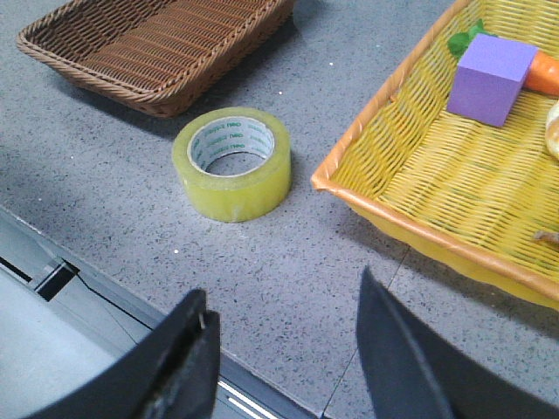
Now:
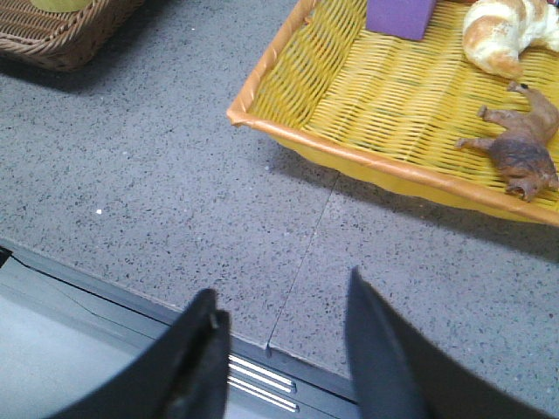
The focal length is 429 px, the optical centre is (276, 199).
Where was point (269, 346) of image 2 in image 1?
[324, 415]
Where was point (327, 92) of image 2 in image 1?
[404, 166]
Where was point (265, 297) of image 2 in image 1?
[325, 363]
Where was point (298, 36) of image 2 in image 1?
[383, 112]
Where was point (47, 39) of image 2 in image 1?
[156, 91]
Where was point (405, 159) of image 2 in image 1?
[480, 244]
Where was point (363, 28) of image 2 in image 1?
[444, 109]
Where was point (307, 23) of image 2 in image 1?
[392, 101]
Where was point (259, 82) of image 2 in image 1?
[344, 152]
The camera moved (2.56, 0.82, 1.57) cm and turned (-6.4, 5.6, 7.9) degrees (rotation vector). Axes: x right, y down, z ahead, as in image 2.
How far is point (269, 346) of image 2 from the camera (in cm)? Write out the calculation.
In image 1: (324, 415)
Lens distortion: small
Without the rotation = (324, 415) rotated by (6.4, -5.6, -7.9) degrees = (305, 351)
Disparity in x = 305 - 269 = 36 px
Pixels from centre = 305 - 276 = 29 px
Depth = (focal length * move right - pixels from centre * move ahead) / disparity = (429 * 2.56 - 29 * 1.57) / 36 = (1098.24 - 45.53) / 36 = 1052.71 / 36 = 29.2 cm
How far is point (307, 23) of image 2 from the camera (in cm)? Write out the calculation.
In image 1: (392, 101)
Lens distortion: small
Without the rotation = (392, 101) rotated by (6.4, -5.6, -7.9) degrees = (333, 39)
Disparity in x = 333 - 307 = 26 px
Pixels from centre = 333 - 276 = 57 px
Depth = (focal length * move right - pixels from centre * move ahead) / disparity = (429 * 2.56 - 57 * 1.57) / 26 = (1098.24 - 89.49) / 26 = 1008.75 / 26 = 38.8 cm
